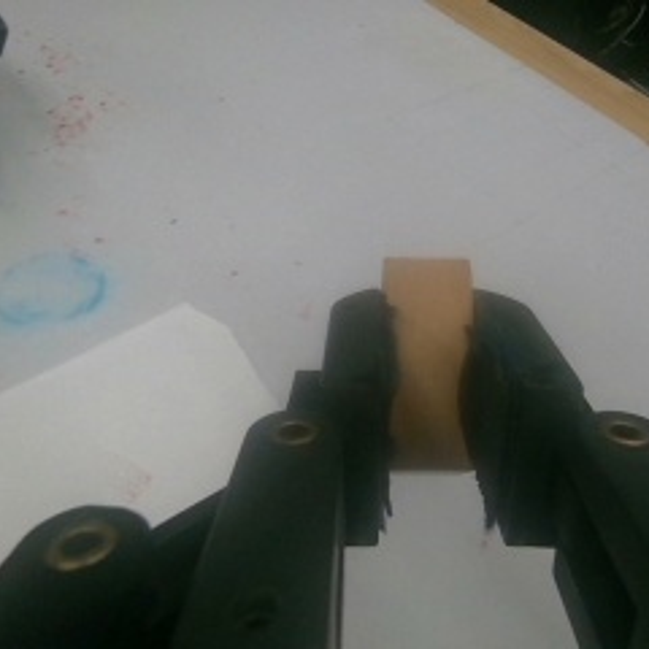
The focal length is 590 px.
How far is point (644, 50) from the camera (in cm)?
175.7
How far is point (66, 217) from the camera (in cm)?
30.5
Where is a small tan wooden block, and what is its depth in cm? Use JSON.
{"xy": [428, 290], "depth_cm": 10.2}
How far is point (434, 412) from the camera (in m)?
0.095
